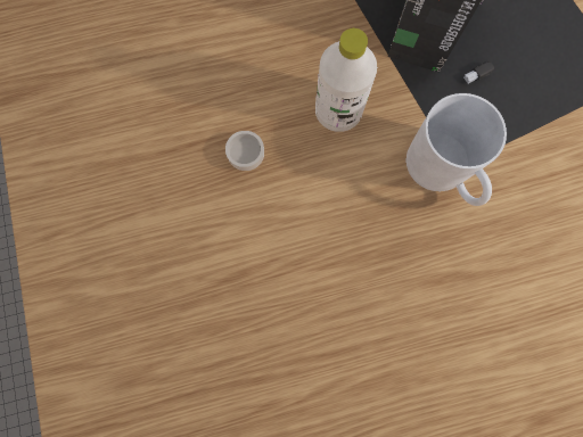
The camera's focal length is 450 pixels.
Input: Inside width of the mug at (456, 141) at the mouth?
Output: ~9 cm.
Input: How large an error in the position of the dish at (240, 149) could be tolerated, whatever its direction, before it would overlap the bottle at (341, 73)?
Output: ~9 cm.
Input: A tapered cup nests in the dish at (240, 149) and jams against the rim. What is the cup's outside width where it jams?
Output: ~4 cm.
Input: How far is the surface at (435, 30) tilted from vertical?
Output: ~0°.
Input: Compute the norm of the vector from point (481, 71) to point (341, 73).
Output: ~25 cm.
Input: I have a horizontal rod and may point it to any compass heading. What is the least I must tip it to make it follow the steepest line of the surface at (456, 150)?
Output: ~1°.
